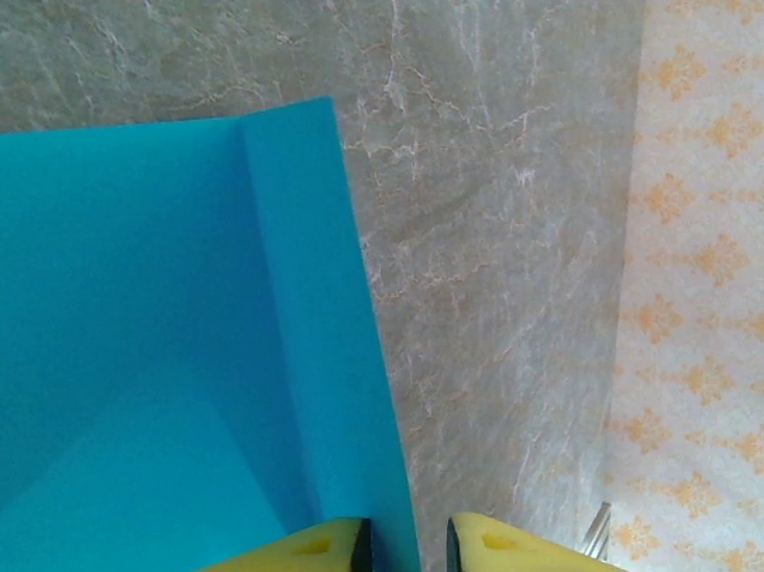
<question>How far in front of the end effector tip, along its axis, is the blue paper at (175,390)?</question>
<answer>The blue paper at (175,390): 3.0cm.</answer>
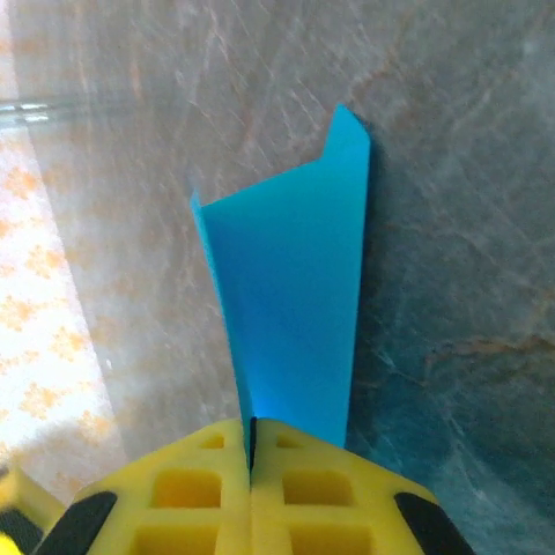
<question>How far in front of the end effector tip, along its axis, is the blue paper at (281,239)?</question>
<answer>The blue paper at (281,239): 3.4cm.</answer>
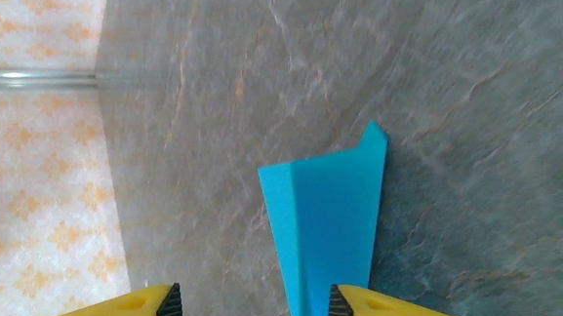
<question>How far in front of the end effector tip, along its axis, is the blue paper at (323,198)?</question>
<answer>The blue paper at (323,198): 8.0cm.</answer>
